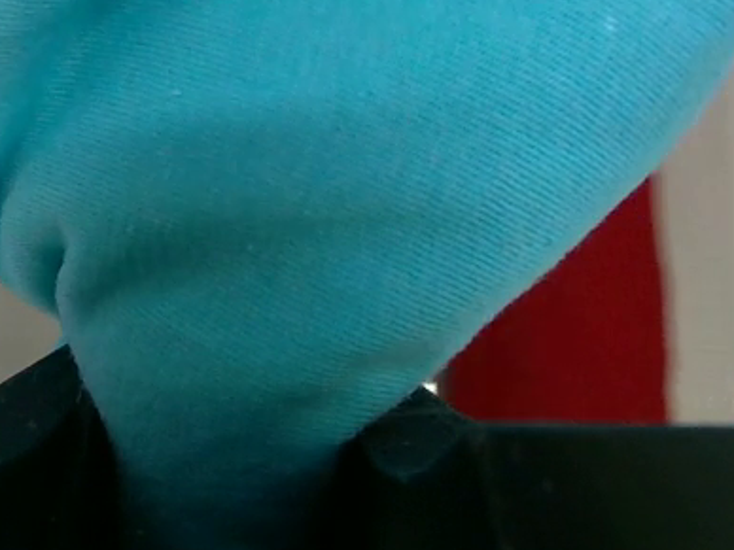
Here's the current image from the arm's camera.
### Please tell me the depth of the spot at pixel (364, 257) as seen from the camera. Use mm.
72

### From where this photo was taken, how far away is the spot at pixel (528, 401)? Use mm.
332

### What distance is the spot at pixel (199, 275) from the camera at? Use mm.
73

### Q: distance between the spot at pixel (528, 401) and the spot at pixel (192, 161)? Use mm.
284

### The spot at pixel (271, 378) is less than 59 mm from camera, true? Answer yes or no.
no

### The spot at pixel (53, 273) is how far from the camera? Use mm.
80

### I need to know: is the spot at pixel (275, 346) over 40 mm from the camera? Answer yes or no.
yes

